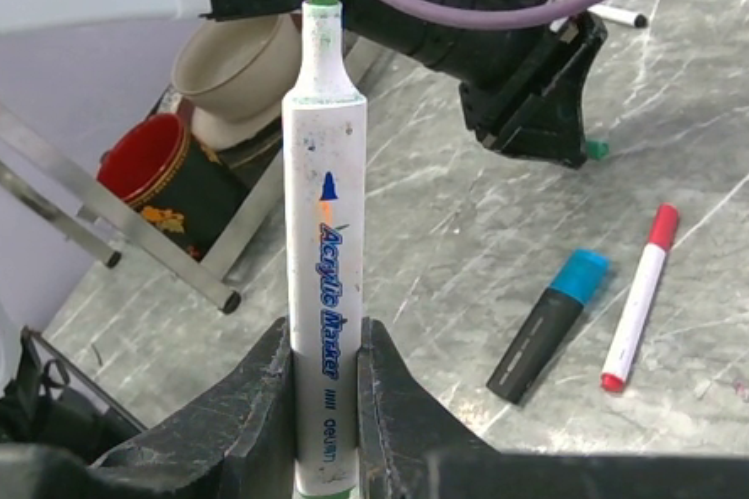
> Is the black marker at (x=572, y=289) under 10mm across? (yes/no)
no
> Should the black marker at (x=572, y=289) go left or right if it is to be horizontally centred in this photo?
left
